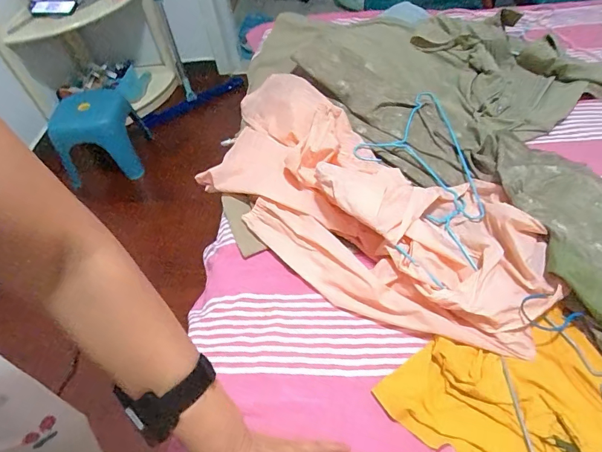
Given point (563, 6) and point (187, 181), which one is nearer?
point (563, 6)

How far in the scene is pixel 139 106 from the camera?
188.5 centimetres

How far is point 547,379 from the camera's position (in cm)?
49.7

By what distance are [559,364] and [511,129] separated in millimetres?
461

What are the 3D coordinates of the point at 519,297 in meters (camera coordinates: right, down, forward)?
(0.294, 0.096, 0.542)

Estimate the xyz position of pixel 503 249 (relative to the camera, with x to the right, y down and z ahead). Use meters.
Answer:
(0.290, 0.033, 0.576)

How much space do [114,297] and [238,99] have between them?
167.2 cm

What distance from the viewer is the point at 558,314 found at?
1.787ft

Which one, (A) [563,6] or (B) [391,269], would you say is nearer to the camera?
(B) [391,269]

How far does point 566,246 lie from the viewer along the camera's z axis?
21.56 inches

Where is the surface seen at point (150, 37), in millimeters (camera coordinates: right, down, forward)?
(-670, -843, 1796)

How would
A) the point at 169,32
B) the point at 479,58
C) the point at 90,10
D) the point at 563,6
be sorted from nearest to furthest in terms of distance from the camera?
1. the point at 479,58
2. the point at 563,6
3. the point at 90,10
4. the point at 169,32

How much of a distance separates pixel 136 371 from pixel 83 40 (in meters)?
1.874

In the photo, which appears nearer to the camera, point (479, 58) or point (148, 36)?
point (479, 58)

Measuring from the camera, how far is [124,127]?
1.612 meters

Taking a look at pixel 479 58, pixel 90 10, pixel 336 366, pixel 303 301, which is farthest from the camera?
pixel 90 10

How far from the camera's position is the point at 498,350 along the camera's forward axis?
1.697 feet

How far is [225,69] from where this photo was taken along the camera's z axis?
1.876 metres

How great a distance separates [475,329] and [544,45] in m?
0.701

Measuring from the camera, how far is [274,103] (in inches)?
33.61

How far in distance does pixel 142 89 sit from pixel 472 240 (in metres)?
1.749

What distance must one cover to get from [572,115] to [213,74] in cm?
154.2

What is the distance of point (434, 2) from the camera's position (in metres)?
1.279
